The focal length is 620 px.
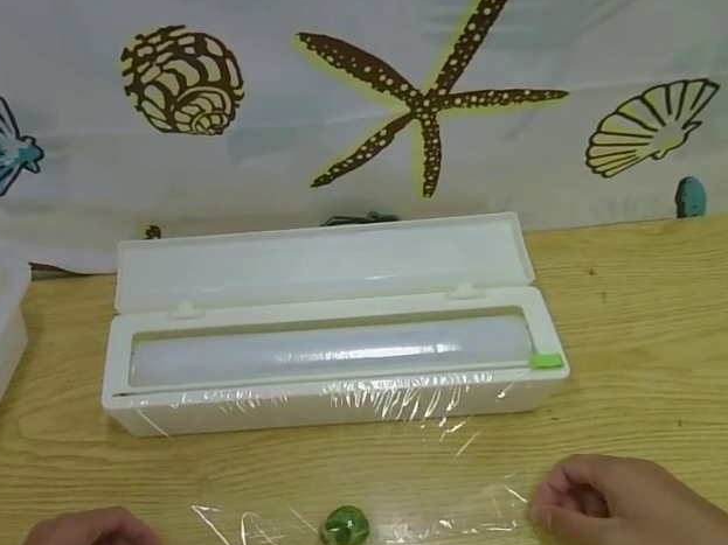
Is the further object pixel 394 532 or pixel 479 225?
pixel 479 225

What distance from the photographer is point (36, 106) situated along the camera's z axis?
1.431 ft

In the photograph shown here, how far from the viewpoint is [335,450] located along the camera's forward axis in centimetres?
49.1

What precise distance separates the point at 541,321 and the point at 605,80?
0.662 feet

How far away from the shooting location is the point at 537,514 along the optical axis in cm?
45.7

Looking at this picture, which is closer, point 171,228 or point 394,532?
point 394,532

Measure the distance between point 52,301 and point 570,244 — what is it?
50.9 cm

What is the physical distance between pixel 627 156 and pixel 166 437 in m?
0.474

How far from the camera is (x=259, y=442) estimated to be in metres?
0.489

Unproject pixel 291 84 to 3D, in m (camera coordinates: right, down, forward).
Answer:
(-0.052, -0.144, 0.440)

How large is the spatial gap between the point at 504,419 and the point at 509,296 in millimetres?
115

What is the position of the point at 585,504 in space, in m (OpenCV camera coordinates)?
(0.160, 0.188, 0.461)

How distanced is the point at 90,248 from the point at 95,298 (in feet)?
0.183

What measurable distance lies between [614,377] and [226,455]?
1.102 feet

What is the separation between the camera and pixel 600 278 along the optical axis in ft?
2.030

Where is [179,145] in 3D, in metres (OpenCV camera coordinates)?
(-0.144, -0.110, 0.479)

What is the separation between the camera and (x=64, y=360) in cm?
53.2

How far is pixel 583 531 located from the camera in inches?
16.18

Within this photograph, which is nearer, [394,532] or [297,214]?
[394,532]

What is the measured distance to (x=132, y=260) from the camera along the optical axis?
19.30 inches

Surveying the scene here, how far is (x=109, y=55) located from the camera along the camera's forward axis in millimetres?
403
